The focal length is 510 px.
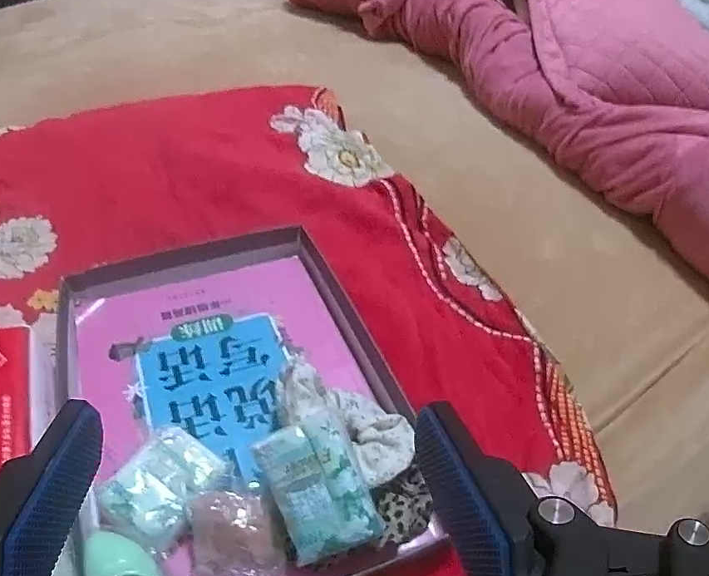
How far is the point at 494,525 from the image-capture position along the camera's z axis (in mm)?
84

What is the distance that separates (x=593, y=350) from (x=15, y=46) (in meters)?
1.358

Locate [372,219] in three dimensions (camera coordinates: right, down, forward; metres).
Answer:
(0.019, -0.068, 0.506)

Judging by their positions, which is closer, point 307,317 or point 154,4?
point 307,317

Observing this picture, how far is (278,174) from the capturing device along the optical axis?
0.540m

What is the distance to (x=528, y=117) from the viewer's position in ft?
2.198

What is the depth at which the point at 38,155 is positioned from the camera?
570 millimetres

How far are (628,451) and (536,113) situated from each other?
47.4 centimetres

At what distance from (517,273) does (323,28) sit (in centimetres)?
78.9

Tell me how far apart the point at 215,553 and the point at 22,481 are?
197 millimetres

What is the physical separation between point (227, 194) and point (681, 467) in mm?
516

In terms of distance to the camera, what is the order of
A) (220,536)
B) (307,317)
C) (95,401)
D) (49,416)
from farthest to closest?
(307,317) → (95,401) → (49,416) → (220,536)

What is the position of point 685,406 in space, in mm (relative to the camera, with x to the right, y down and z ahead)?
(299, 105, 379)

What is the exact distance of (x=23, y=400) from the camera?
25.2 centimetres

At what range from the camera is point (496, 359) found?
0.404 meters

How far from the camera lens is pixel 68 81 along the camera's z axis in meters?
0.785

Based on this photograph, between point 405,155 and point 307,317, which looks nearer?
point 307,317

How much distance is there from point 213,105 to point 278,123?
107 mm

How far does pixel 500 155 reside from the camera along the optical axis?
2.168ft

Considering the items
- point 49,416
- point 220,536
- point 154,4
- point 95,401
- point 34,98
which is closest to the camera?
point 220,536

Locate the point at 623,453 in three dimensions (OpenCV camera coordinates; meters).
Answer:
(0.215, 0.127, 0.347)

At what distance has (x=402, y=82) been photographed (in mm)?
819

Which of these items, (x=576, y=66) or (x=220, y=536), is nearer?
(x=220, y=536)
